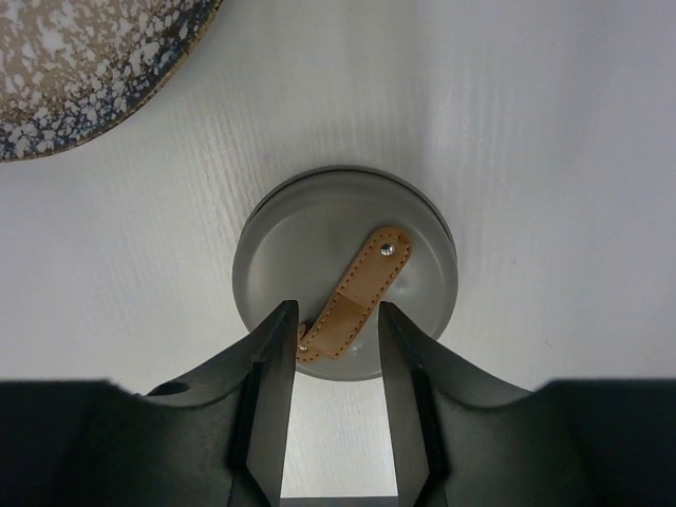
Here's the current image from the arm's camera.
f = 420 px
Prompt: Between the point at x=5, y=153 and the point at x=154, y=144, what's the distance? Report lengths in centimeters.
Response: 5.9 centimeters

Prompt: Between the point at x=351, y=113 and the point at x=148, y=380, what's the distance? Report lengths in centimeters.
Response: 19.3 centimeters

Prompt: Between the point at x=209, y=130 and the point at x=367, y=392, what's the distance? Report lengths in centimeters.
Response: 16.3 centimeters

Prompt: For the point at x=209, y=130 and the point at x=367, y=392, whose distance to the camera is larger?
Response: the point at x=367, y=392

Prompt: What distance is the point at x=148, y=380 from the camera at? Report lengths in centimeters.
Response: 24.5 centimeters

